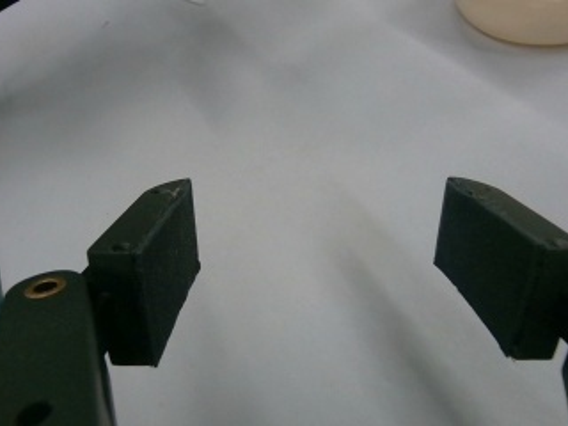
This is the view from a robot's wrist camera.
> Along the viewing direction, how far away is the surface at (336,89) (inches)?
I'd say 8.9 inches.
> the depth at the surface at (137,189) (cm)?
About 22.6 centimeters.
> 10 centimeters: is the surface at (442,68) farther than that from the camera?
Yes.
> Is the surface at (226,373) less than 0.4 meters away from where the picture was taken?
Yes.
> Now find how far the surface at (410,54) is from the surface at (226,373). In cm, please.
I get 19.8 centimeters.
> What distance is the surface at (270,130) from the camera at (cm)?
Looks like 22.2 centimeters.
